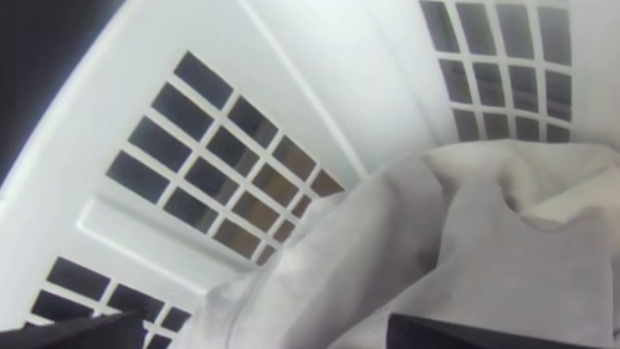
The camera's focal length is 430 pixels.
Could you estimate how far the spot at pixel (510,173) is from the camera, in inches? The depth of the spot at pixel (510,173) is 7.7 inches.
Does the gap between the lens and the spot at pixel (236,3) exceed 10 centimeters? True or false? True
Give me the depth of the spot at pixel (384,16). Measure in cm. Measured from the camera, the spot at pixel (384,16) is 23.5 centimeters away.
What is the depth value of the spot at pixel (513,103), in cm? The camera sees the spot at pixel (513,103) at a depth of 23.2 centimeters.
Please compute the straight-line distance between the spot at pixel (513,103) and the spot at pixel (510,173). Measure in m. The vector from the spot at pixel (513,103) to the spot at pixel (510,173) has a length of 0.061 meters.
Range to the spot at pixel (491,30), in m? Looking through the camera, the spot at pixel (491,30) is about 0.198 meters away.
